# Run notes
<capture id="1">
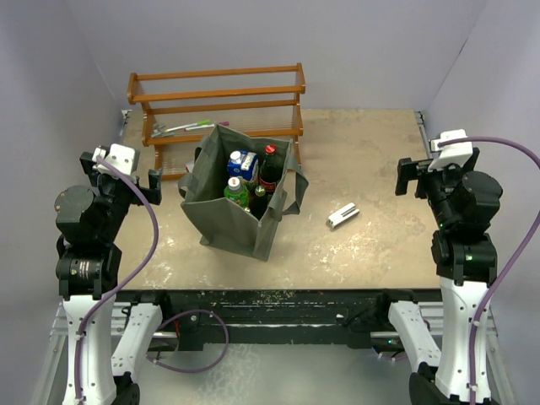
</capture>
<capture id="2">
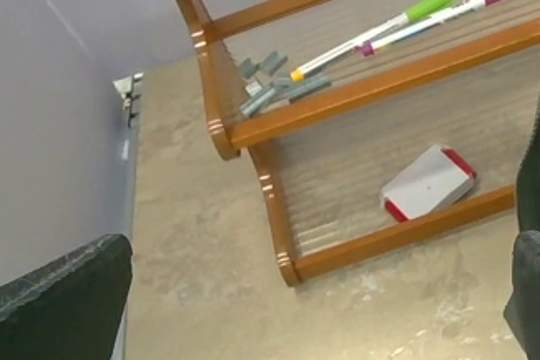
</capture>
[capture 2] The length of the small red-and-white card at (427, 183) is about 81 millimetres.
